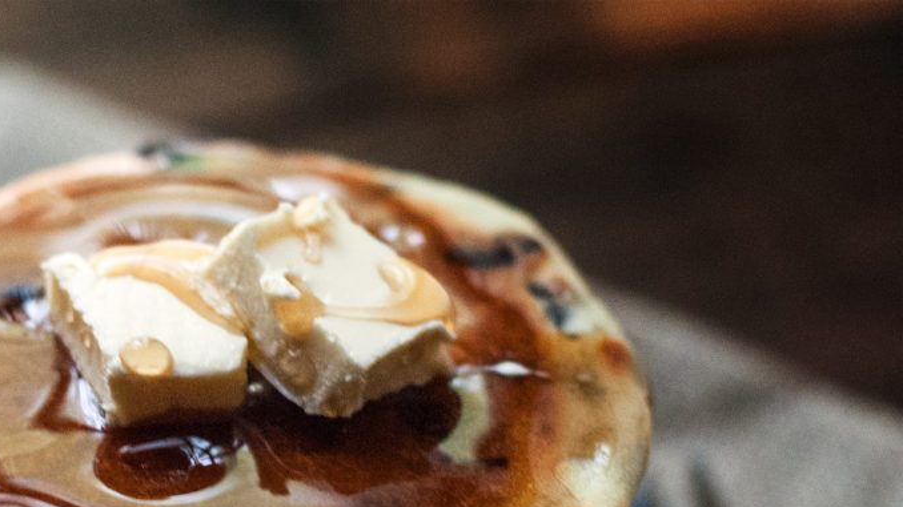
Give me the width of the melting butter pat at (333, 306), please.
about 1.9 centimeters
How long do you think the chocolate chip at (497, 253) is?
about 1.1 centimeters
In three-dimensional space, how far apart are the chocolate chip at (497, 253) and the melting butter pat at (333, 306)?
about 3.5 centimeters
